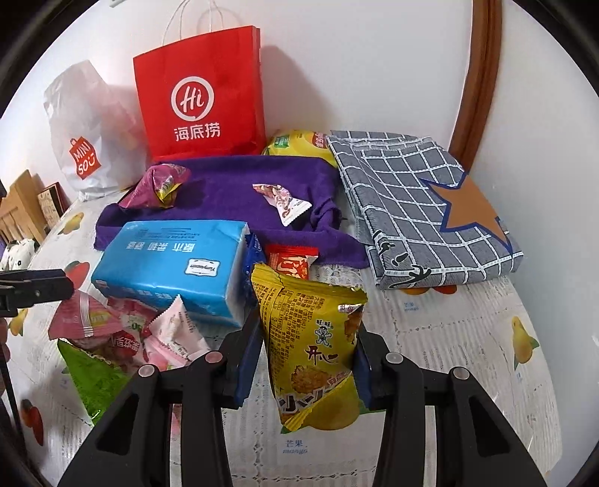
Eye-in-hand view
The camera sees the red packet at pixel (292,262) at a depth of 22.3 centimetres.
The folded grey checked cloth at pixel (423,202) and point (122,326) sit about 40.6 centimetres from each other.
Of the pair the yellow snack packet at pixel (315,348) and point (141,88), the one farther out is point (141,88).
